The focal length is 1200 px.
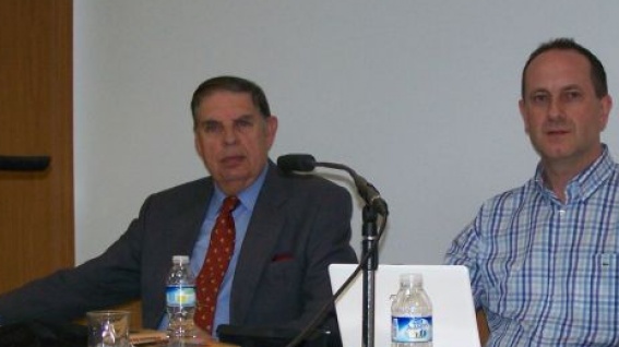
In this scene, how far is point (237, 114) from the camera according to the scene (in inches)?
132

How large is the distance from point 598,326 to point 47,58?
2.34 m

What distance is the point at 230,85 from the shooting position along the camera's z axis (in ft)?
11.1

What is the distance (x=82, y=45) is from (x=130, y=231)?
1.18 m

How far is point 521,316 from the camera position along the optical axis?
3.01 meters

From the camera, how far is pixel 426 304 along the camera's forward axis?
1992 millimetres

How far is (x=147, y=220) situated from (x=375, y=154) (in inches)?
31.3

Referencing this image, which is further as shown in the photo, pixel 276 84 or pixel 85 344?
pixel 276 84

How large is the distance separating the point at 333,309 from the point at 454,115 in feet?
4.32

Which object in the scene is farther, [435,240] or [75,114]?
[75,114]

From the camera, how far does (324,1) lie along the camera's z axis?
3951mm

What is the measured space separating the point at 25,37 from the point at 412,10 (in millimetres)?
1447

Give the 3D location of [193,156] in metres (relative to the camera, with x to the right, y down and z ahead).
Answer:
(-0.39, -0.06, 4.13)

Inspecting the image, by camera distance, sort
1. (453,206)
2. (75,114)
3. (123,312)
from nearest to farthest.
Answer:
(123,312), (453,206), (75,114)

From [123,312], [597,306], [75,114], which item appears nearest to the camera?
[123,312]

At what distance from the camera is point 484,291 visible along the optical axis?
3140mm

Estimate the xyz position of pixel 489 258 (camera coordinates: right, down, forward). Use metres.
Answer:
(0.48, 0.22, 3.16)

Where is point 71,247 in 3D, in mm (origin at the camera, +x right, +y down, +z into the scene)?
(-843, 264, 4333)

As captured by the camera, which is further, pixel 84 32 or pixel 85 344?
pixel 84 32

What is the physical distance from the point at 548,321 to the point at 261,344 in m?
0.88

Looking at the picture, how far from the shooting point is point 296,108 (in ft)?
13.0

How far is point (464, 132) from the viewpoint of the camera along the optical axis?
366 cm

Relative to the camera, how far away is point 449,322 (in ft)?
7.18
